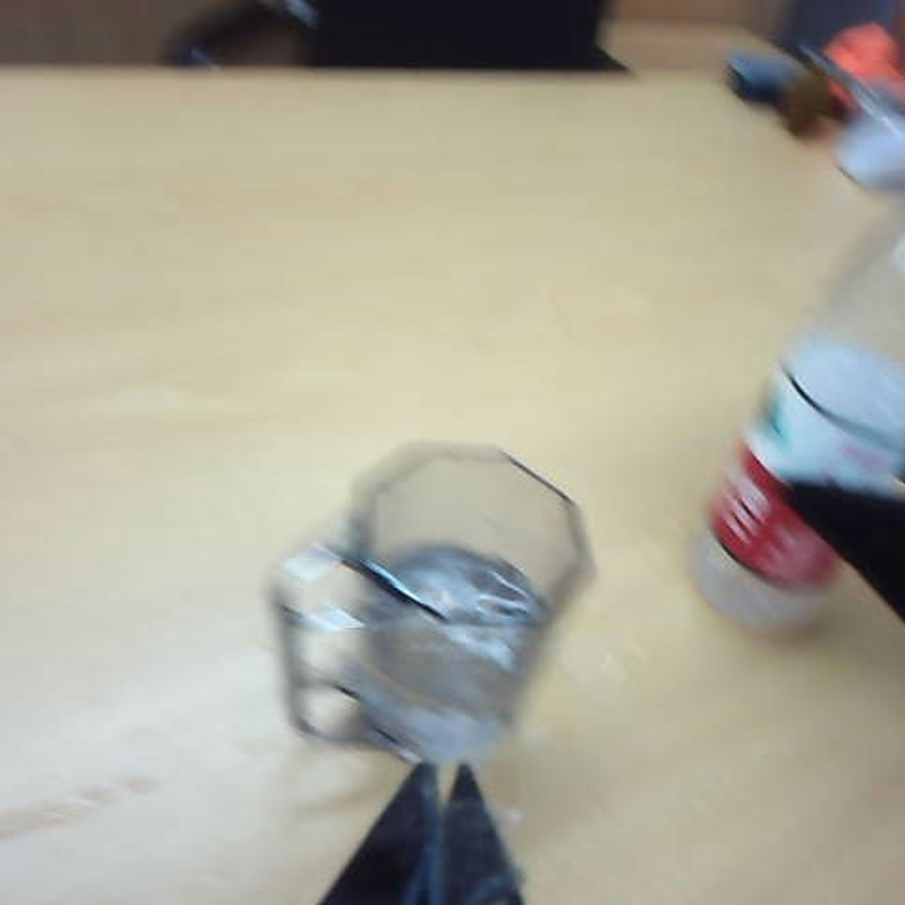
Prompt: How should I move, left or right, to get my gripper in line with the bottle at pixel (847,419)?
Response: Right.

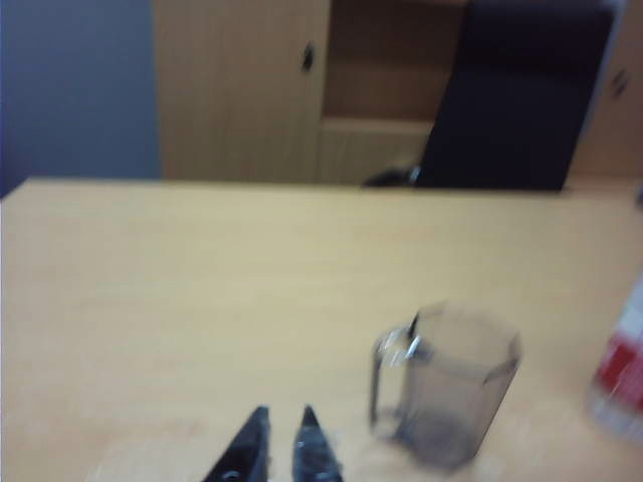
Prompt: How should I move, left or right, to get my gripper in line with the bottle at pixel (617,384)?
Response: Right.

